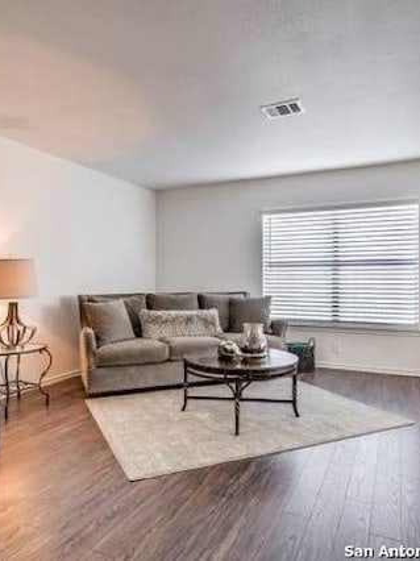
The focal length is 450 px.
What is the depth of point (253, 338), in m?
3.766
